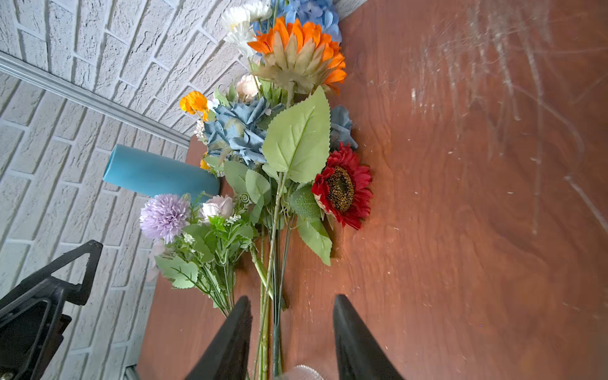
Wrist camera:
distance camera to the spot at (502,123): 18.3cm
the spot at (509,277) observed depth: 15.9cm
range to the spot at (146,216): 25.3cm
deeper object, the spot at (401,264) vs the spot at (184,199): The spot at (184,199)
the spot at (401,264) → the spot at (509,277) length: 7.6cm
